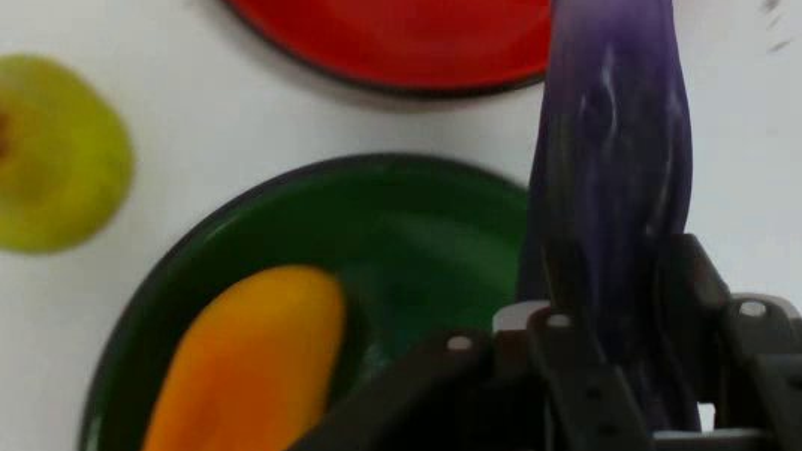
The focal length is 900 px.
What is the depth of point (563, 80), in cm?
19.2
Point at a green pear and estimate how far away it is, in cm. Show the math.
Pixel: (54, 158)
Endpoints: (67, 68), (67, 249)
Size in the image = 249 - 68 = 181 px
Real size: about 7.0 cm
Distance = focal length * real size / size in the image = 900 * 7.0 / 181 = 34.8 cm
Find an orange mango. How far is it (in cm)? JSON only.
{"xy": [241, 409], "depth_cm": 31.6}
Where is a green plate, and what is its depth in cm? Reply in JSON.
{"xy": [391, 232], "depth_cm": 36.4}
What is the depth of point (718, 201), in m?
0.373
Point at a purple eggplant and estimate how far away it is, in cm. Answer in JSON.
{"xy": [615, 141], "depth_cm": 18.6}
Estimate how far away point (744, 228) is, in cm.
37.0
